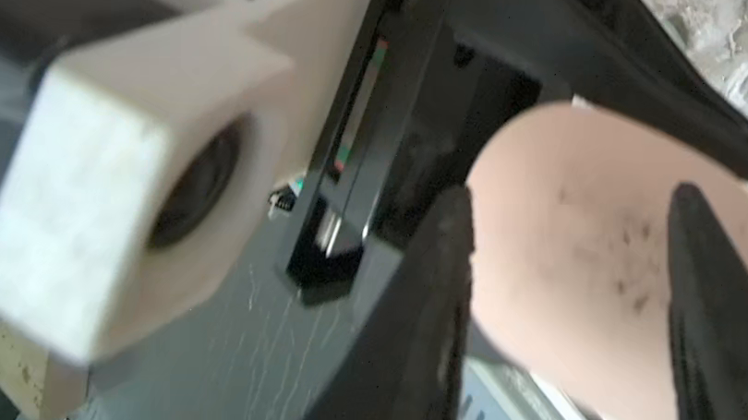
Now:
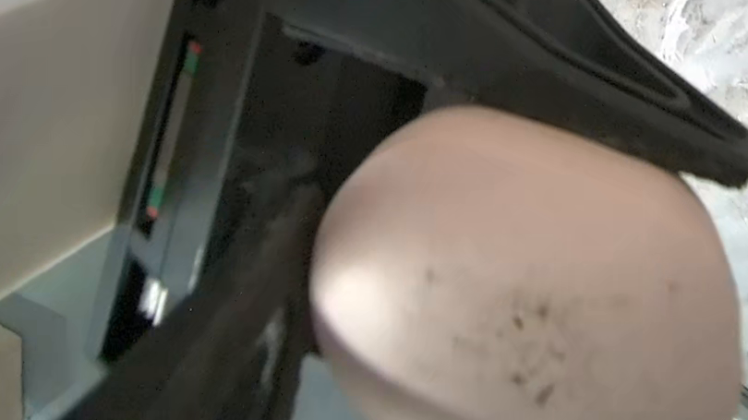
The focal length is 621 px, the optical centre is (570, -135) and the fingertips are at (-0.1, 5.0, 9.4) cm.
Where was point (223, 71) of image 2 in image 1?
[404, 63]
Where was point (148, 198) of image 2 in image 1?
[335, 154]
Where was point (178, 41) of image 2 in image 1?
[369, 38]
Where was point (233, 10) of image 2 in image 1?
[416, 19]
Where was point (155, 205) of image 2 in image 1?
[342, 159]
